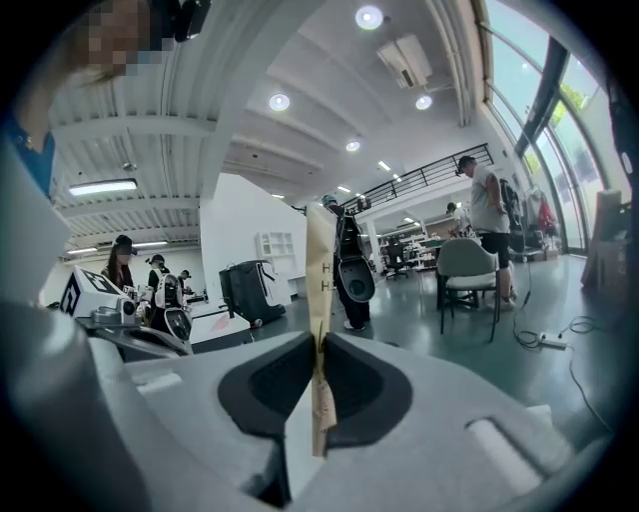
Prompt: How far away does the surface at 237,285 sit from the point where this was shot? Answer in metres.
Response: around 2.21m

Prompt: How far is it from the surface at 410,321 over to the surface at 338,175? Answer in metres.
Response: around 7.83m

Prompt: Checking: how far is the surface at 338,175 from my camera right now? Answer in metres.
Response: around 7.42m

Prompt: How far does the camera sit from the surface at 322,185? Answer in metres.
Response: around 8.16m

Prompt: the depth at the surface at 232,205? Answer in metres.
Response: around 3.29m

